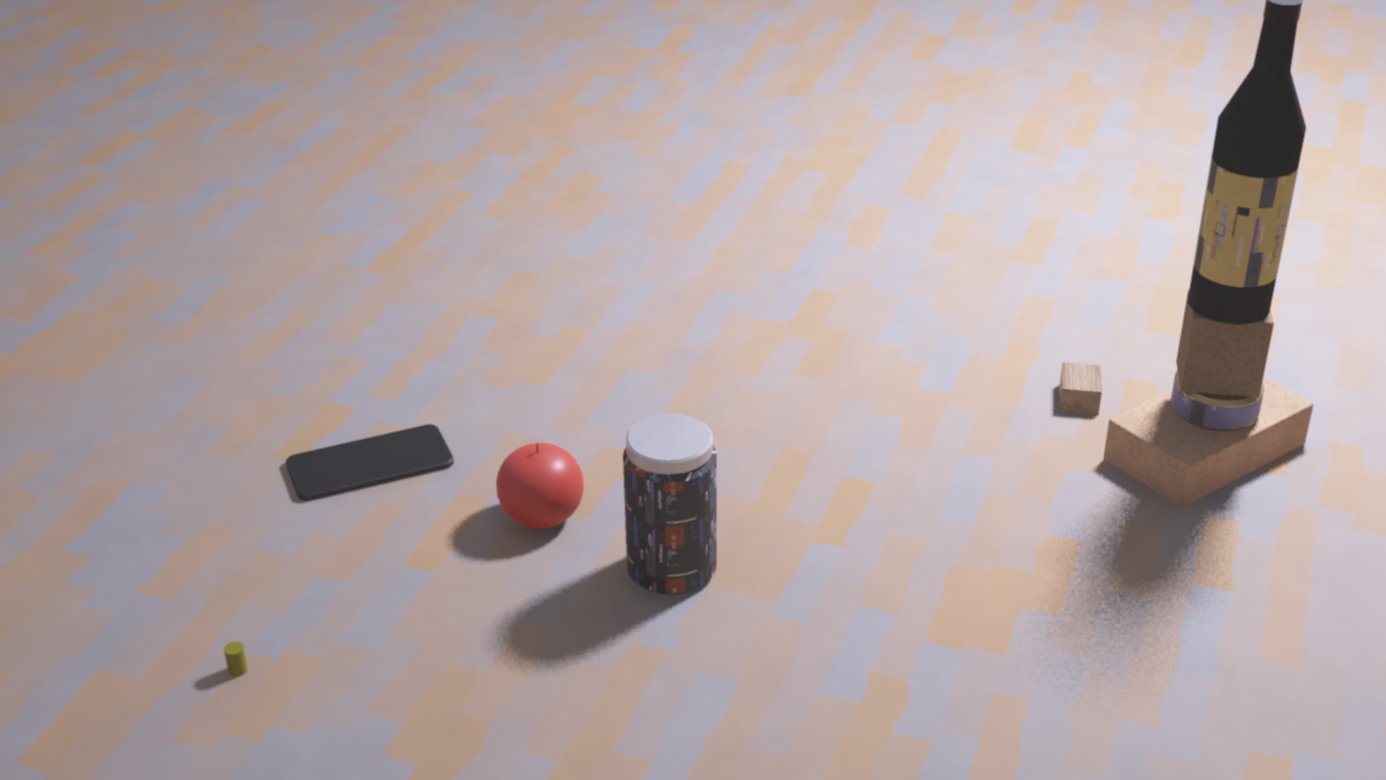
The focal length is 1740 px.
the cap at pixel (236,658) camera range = 1.46 m
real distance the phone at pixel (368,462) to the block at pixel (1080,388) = 0.72 m
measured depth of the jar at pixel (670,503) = 1.50 m
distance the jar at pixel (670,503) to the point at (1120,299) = 0.74 m
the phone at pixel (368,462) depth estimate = 1.72 m
